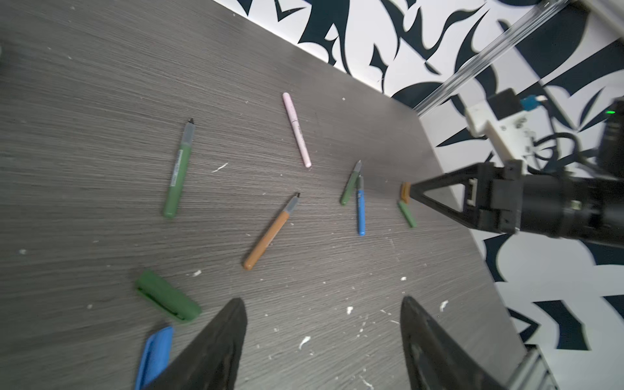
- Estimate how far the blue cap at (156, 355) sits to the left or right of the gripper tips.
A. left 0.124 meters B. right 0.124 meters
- A.
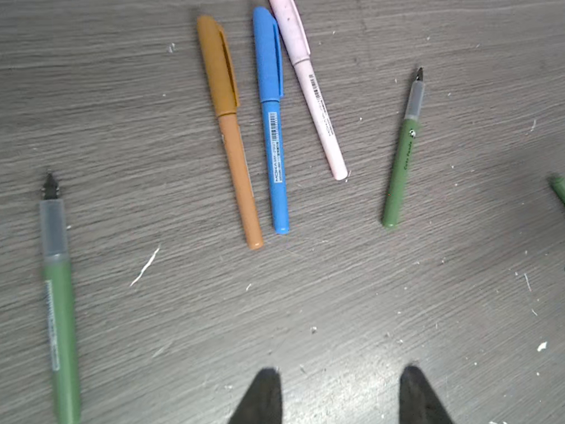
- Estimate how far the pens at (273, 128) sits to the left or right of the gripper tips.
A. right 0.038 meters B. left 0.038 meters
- B.
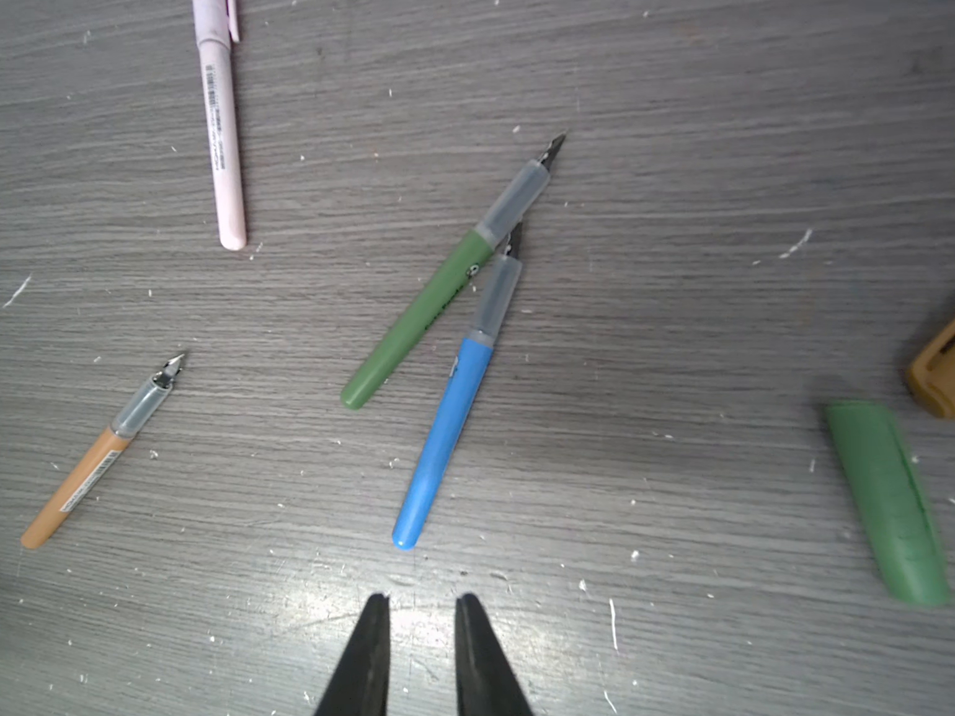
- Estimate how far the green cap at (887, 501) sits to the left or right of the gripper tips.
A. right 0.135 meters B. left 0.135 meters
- A.
